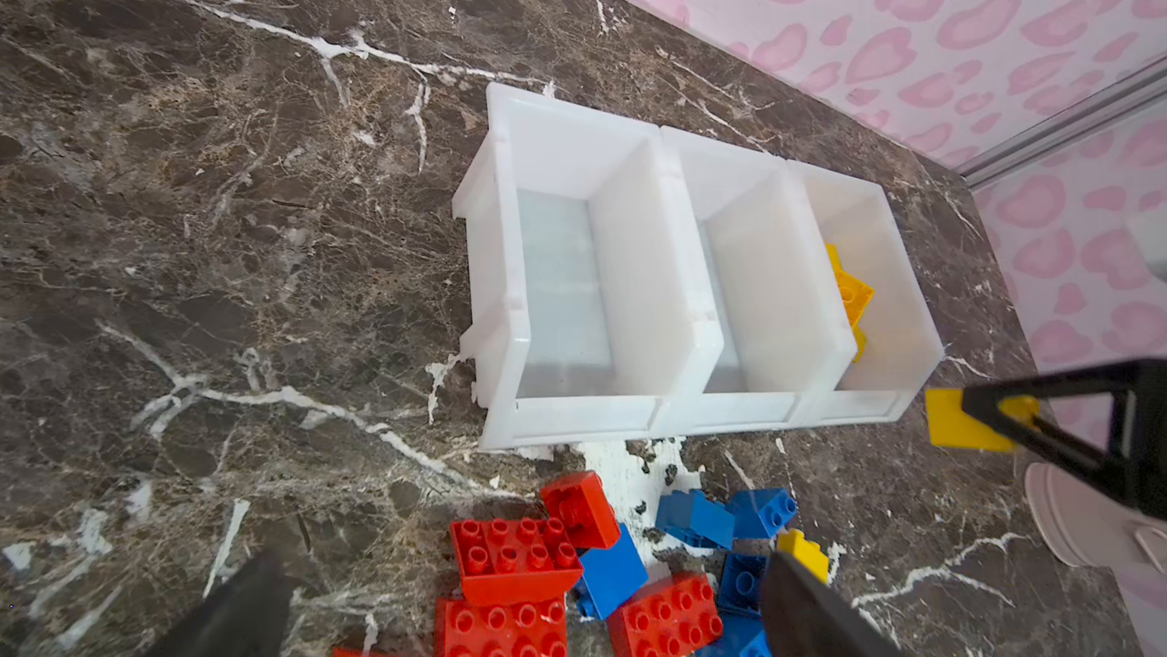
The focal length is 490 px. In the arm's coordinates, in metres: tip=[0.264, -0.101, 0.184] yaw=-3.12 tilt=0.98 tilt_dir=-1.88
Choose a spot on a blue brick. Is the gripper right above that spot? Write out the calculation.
Blue brick: at (763, 508)
Spot straight below the gripper: (365, 557)
Offset right in the image ~ 0.231 m
Offset up in the image ~ 0.023 m
Image right, in the arm's axes = (cos(yaw), sin(yaw)) = (cos(-3.12), sin(-3.12)) = (-1.000, -0.022)
Image up, in the arm's axes = (-sin(yaw), cos(yaw)) = (0.022, -1.000)
Move = offset right * image right + offset up * image up = 0.231 * (-1.000, -0.022) + 0.023 * (0.022, -1.000) = (-0.230, -0.028) m
Target = tip + move = (0.264, -0.101) + (-0.230, -0.028) = (0.034, -0.129) m
Length of the move = sqrt((-0.230)**2 + (-0.028)**2) = 0.232 m
Lined up (within 0.02 m)? 0.232 >= 0.02, so no
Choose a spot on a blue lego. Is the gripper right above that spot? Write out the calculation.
Blue lego: at (617, 575)
Spot straight below the gripper: (365, 557)
Offset right in the image ~ 0.135 m
Offset up in the image ~ -0.010 m
Image right, in the arm's axes = (cos(yaw), sin(yaw)) = (cos(-3.12), sin(-3.12)) = (-1.000, -0.022)
Image up, in the arm's axes = (-sin(yaw), cos(yaw)) = (0.022, -1.000)
Move = offset right * image right + offset up * image up = 0.135 * (-1.000, -0.022) + (-0.010) * (0.022, -1.000) = (-0.135, 0.007) m
Target = tip + move = (0.264, -0.101) + (-0.135, 0.007) = (0.129, -0.094) m
Length of the move = sqrt((-0.135)**2 + 0.007**2) = 0.135 m
Lined up (within 0.02 m)? 0.135 >= 0.02, so no
